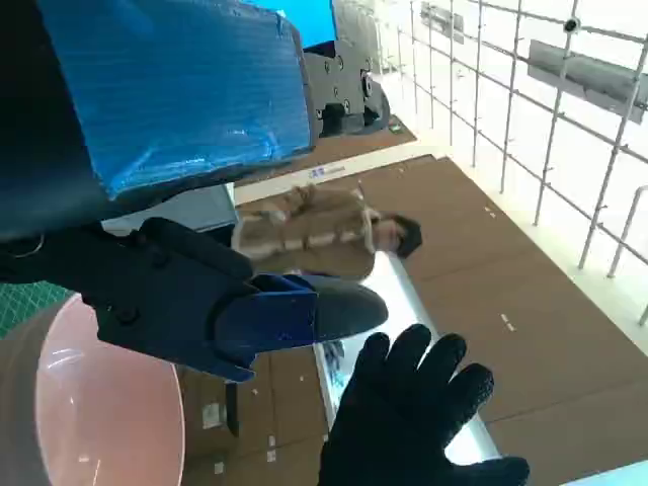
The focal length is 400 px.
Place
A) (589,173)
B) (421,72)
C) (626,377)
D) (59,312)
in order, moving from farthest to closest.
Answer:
1. (421,72)
2. (589,173)
3. (626,377)
4. (59,312)

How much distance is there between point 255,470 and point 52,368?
201.6 cm

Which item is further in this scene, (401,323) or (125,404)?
(401,323)

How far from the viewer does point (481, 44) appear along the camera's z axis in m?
3.46

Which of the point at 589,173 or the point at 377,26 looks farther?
the point at 377,26

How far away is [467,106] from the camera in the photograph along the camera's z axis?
3.95 m

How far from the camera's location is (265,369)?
247.4 centimetres

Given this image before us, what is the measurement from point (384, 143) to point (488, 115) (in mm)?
1123

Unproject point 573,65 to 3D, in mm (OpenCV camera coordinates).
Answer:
(1679, -1207, 2630)

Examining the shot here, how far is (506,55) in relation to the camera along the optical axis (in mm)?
3232

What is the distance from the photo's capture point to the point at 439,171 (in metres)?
3.65

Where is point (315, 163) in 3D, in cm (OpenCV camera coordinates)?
(-7.8, -88.7, 430.4)

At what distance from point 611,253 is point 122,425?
123.82 inches

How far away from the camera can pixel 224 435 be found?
2.19m

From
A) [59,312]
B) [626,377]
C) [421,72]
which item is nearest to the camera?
[59,312]

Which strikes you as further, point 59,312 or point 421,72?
point 421,72

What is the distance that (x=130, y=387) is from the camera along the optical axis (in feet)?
1.22

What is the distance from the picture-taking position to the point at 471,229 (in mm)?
2975

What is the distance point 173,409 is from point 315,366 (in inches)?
84.71

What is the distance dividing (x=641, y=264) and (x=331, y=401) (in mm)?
2103

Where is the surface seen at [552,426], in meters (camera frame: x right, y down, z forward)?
(1.095, 0.864, 1.873)

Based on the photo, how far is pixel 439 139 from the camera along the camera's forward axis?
431.2 centimetres

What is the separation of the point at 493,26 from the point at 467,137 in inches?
41.12
